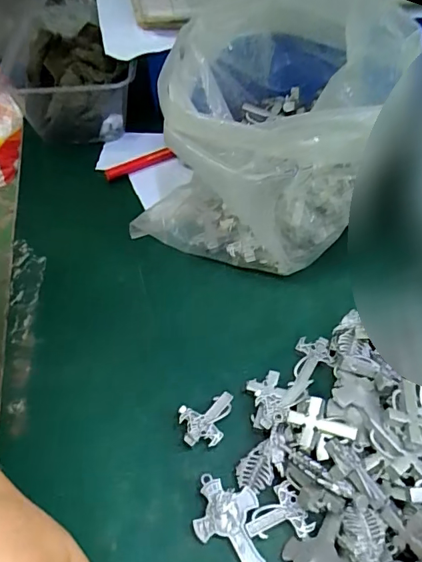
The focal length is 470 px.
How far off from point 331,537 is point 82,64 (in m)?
0.442

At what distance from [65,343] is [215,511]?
5.49 inches

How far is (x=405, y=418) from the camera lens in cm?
21.4

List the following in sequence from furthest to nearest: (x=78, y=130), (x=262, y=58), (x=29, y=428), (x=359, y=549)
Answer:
(x=78, y=130) > (x=262, y=58) > (x=29, y=428) > (x=359, y=549)

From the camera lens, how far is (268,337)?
287mm

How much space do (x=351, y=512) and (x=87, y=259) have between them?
0.794 feet

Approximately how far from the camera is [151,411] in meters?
0.260

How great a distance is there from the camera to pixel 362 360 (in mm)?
248

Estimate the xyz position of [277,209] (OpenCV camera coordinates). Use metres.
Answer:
(0.040, -0.043, 0.286)

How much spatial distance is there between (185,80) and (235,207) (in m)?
0.081

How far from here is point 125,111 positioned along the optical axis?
416 millimetres

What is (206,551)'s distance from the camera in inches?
8.41

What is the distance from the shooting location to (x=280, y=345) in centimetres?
28.3

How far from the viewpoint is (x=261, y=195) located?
281mm

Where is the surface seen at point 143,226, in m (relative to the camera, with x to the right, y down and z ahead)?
(-0.049, -0.040, 0.348)

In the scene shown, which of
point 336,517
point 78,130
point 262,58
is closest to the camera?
point 336,517

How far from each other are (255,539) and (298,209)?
188mm

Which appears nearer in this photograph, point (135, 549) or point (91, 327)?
point (135, 549)

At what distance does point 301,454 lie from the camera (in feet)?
0.727

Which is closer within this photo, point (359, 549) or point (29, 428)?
point (359, 549)

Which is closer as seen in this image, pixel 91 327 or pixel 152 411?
pixel 152 411

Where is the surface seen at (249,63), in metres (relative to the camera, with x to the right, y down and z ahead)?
(0.025, -0.141, 0.310)

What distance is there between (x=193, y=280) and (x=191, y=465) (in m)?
0.124
